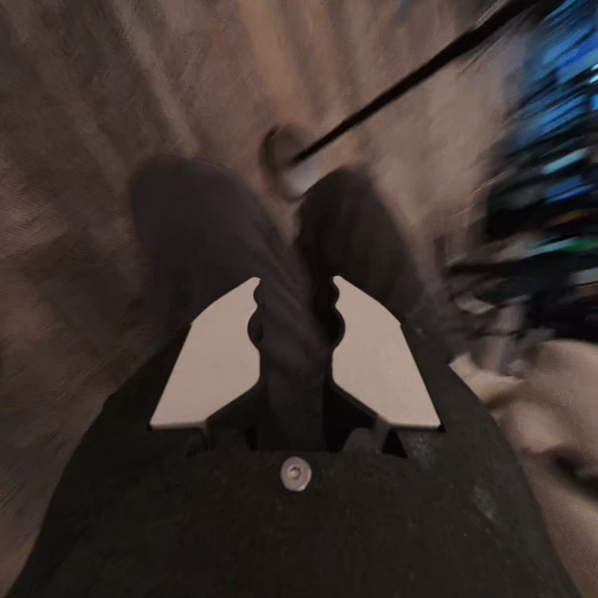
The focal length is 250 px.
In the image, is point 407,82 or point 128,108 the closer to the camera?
point 407,82

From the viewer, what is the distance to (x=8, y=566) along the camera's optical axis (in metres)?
0.487

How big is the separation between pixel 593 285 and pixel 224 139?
2.337m

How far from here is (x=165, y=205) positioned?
0.222m

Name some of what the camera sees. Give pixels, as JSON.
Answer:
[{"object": "black cable", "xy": [404, 84]}]

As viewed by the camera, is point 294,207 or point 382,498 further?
point 294,207

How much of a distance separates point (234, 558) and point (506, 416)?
0.948ft

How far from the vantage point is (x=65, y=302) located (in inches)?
21.50

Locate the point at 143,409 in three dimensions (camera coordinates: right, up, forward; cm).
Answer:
(-4.0, -2.8, 6.4)

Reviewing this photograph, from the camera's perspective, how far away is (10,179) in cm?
49.3

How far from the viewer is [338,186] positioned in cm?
33.5

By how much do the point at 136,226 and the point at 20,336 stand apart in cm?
50.6

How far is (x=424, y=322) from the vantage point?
0.339 m

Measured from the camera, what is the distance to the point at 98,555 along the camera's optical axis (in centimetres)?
3.9

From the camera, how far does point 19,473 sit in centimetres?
49.9

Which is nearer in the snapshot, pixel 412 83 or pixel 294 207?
pixel 412 83

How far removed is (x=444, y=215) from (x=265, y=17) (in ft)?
5.542

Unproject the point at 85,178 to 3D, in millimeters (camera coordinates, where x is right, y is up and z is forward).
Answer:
(-481, 270, 564)
